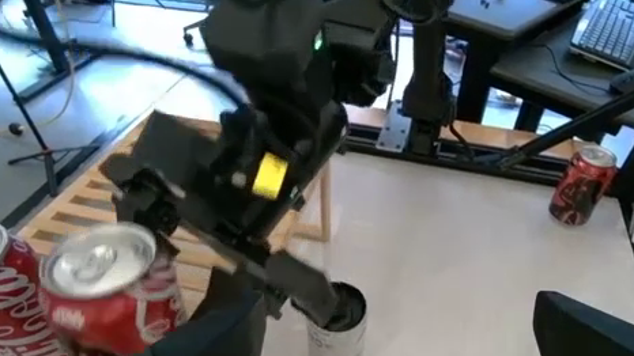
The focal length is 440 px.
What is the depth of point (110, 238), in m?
0.246
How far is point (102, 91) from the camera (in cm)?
247.3
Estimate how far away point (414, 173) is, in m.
0.796
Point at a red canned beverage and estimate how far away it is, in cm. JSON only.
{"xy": [108, 275], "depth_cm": 23.0}
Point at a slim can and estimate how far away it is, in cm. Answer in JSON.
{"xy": [338, 339], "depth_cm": 39.0}
